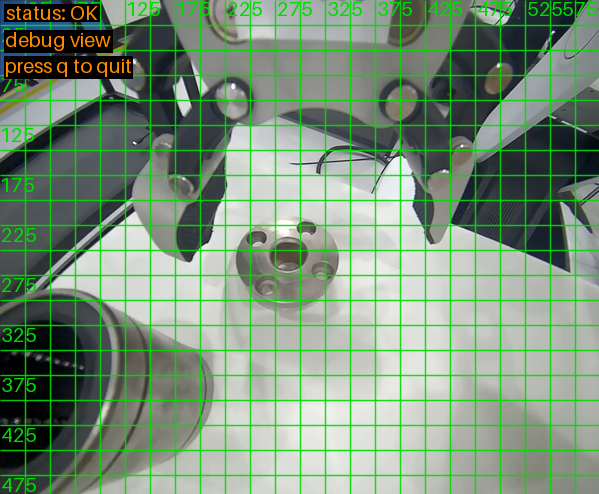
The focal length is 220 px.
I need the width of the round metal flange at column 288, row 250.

52 mm

